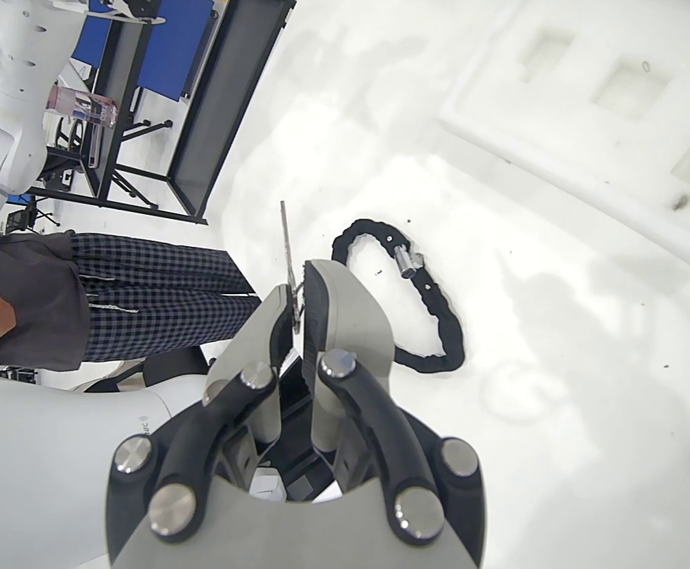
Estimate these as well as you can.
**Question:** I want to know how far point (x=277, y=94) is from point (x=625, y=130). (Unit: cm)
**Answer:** Around 56.5 centimetres.

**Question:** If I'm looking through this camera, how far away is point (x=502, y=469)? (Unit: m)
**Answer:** It's 0.393 metres away.

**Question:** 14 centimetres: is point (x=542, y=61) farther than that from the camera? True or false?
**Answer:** True

